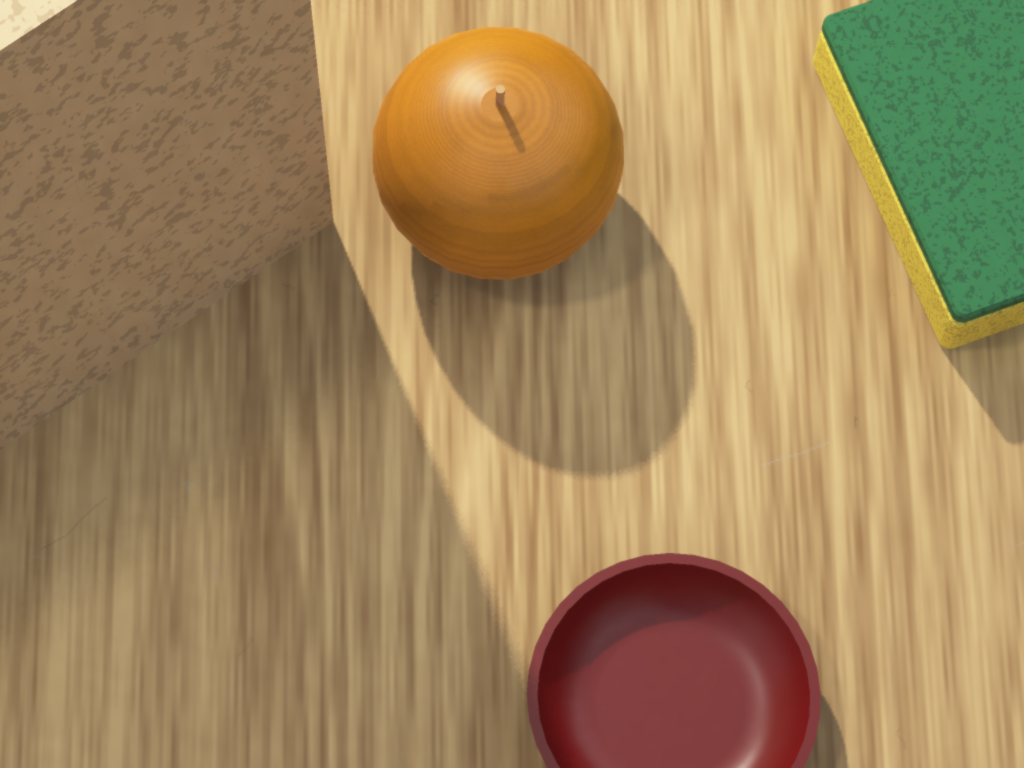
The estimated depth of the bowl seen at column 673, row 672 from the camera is 82.4 cm.
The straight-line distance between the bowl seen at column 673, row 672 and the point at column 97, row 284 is 19.8 cm.
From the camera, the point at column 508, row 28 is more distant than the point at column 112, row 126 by 11.8 cm.
